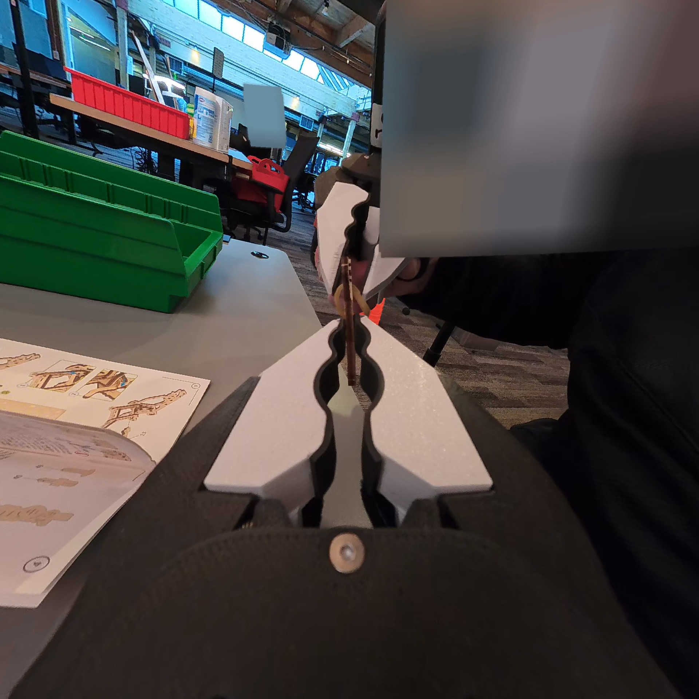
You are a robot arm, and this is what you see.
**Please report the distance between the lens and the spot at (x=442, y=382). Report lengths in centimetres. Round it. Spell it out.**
nine centimetres

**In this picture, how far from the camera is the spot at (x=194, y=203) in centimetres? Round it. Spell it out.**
forty-four centimetres

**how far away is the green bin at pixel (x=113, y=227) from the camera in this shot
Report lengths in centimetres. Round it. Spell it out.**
twenty-six centimetres

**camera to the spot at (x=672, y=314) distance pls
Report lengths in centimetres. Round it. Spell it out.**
twenty centimetres

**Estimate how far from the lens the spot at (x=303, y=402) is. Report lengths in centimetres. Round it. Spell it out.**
eight centimetres

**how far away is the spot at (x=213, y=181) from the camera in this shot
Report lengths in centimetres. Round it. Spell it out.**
two hundred six centimetres

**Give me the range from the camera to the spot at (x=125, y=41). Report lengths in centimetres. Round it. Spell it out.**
four hundred ninety-nine centimetres

